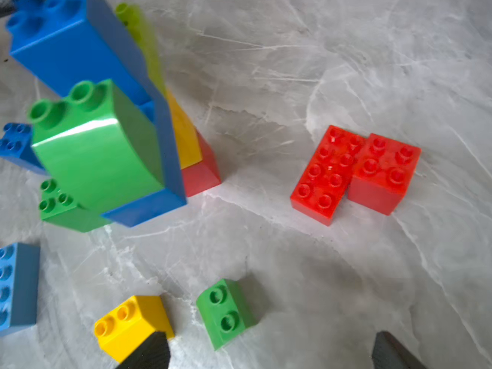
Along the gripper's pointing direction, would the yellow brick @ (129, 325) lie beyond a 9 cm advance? no
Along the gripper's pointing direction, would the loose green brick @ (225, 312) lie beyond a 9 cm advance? no
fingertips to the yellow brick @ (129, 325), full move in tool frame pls left by 9.0 cm, down by 4.9 cm and forward by 4.8 cm
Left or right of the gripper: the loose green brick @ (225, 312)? left
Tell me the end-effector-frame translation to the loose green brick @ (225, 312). left by 2.8 cm, down by 3.6 cm and forward by 4.6 cm
